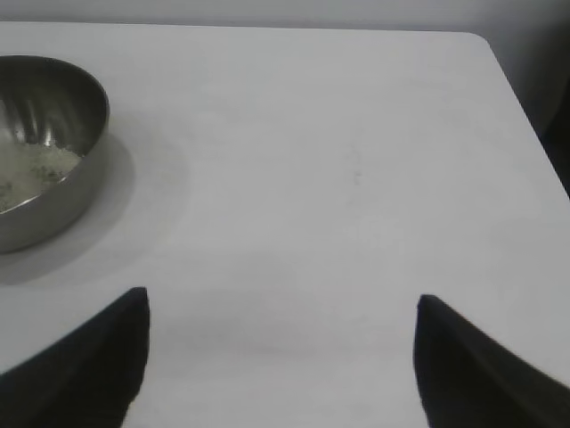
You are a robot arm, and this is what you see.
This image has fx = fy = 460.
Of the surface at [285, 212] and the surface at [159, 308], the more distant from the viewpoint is the surface at [285, 212].
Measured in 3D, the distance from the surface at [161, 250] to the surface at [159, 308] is 57 millimetres.
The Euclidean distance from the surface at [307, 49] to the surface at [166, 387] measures 470 millimetres.
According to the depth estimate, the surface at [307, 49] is 629 millimetres from the camera.
